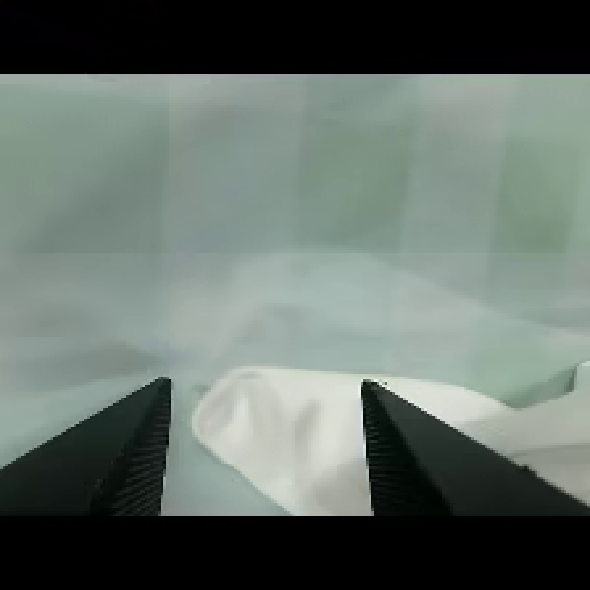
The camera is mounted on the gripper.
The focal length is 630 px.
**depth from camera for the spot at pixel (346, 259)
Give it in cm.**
19.6 centimetres

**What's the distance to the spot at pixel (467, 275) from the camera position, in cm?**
21.8 centimetres

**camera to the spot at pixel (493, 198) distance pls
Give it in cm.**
21.6 centimetres

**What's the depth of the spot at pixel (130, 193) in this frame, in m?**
0.162 metres

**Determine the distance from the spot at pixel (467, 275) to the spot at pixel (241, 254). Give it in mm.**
85 millimetres

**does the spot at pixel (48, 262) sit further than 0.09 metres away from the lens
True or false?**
true

